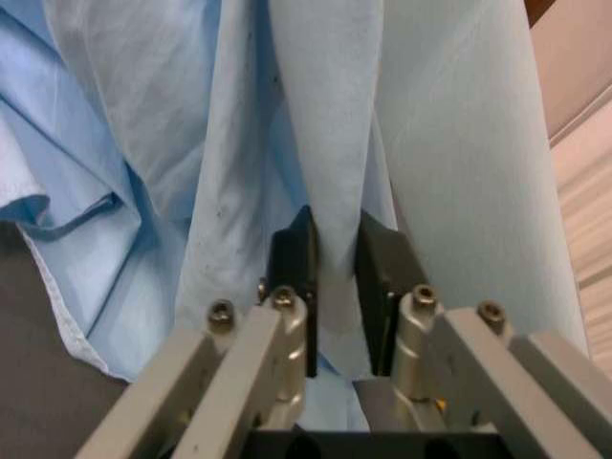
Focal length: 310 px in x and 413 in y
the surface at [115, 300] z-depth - 24 cm
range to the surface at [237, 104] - 14 cm
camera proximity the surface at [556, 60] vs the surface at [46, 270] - the surface at [46, 270]
